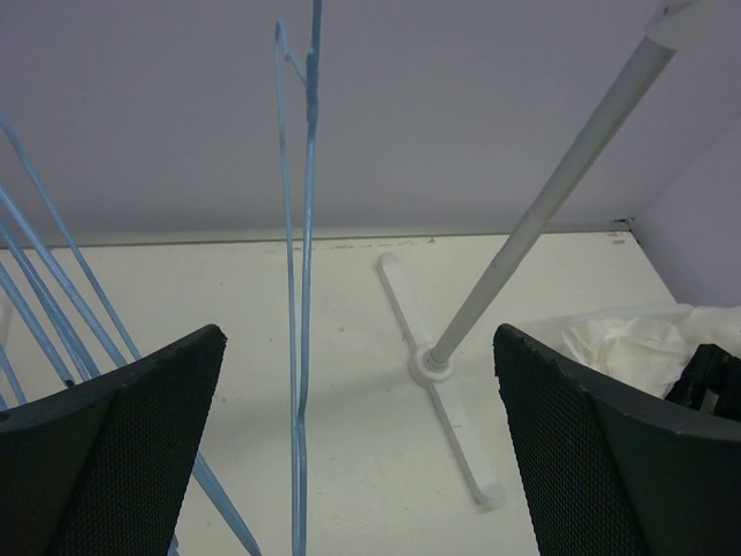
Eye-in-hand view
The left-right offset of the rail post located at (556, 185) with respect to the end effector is 145 mm right.
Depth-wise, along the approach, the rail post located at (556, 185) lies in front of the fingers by 200 mm.
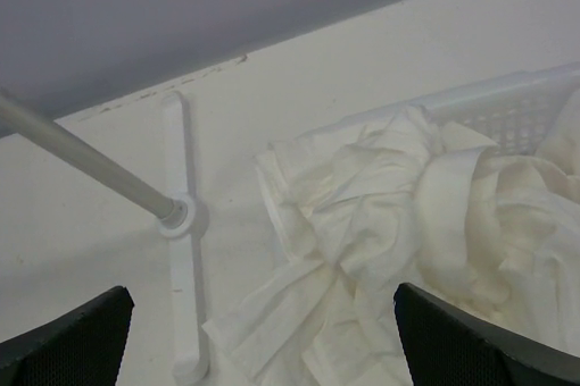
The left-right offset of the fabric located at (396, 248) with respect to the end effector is 79 mm right.
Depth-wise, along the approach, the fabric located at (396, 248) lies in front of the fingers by 84 mm.
